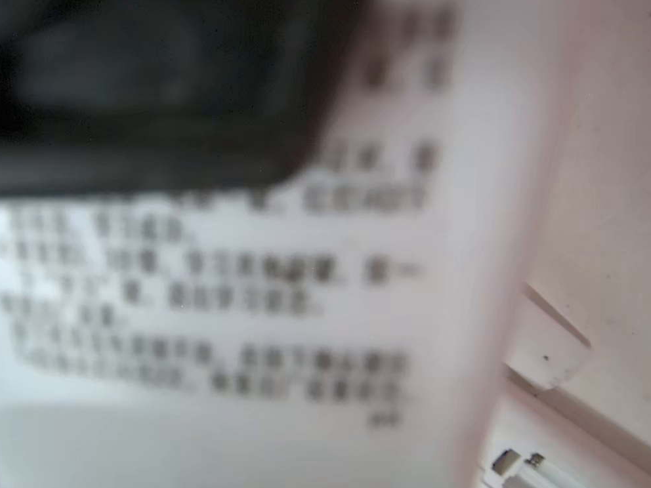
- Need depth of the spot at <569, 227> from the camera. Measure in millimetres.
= 203
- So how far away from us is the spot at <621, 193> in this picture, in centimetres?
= 19.9
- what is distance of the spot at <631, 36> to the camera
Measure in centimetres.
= 19.3
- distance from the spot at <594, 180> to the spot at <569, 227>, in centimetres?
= 1.8
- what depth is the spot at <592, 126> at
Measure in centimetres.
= 19.9
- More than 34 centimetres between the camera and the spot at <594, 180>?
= nope
